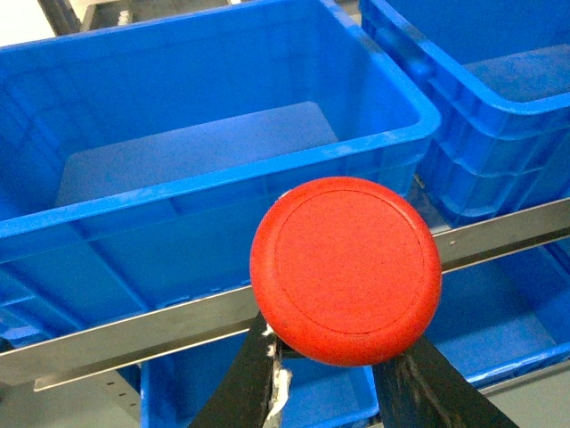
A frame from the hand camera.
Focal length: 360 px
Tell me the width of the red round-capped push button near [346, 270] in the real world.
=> The true width of the red round-capped push button near [346, 270] is 0.035 meters.
